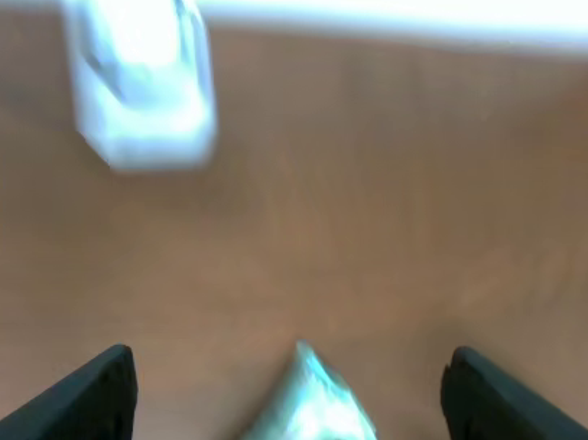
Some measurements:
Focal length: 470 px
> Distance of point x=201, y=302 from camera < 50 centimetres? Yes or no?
yes
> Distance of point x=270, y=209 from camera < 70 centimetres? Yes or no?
yes
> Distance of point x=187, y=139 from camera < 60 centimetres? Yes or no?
yes
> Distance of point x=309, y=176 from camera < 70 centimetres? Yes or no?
yes
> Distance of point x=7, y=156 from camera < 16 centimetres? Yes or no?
no
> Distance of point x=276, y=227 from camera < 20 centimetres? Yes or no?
no
